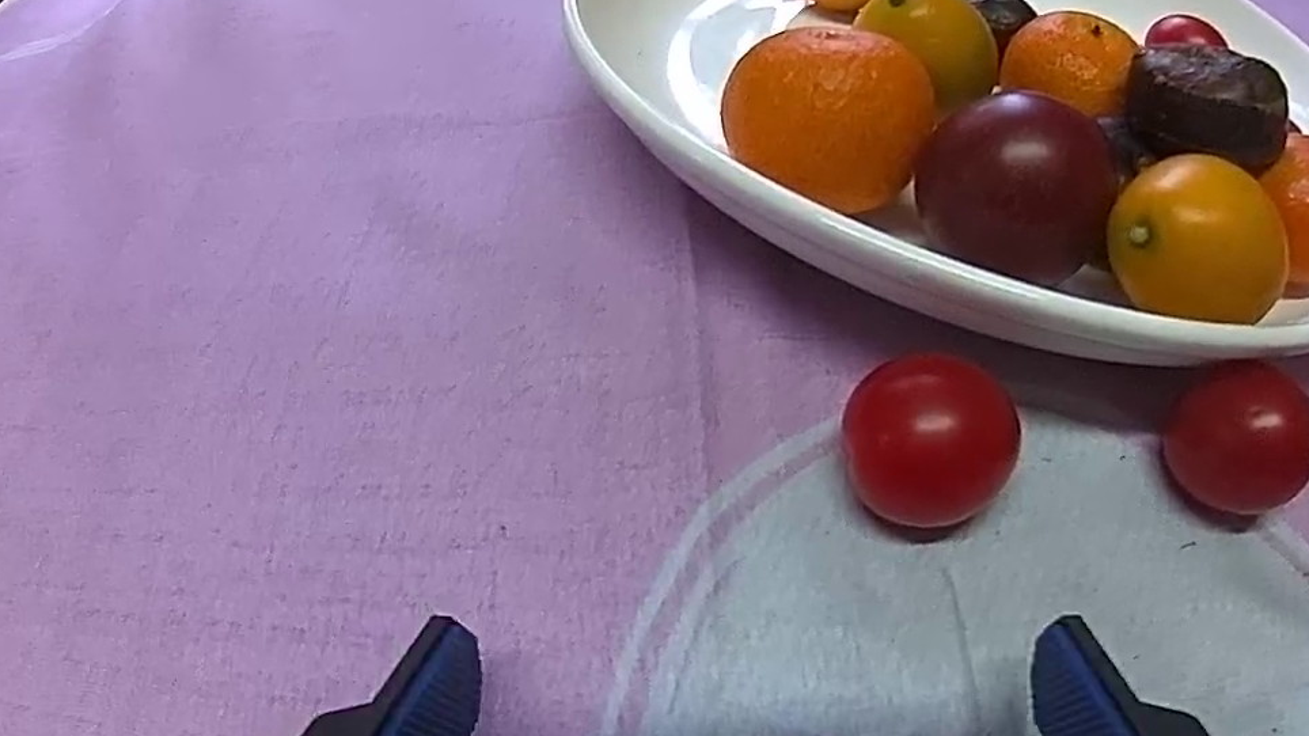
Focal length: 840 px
Operator: One statement says the red tomato @ (928, 429) is right of the image centre; another says it is left. Which should be rejected, the second or the first?
Robot: The second
Operator: To tow the red tomato @ (928, 429) toward the nearer side edge of the picture, do you pull it left?
Robot: No
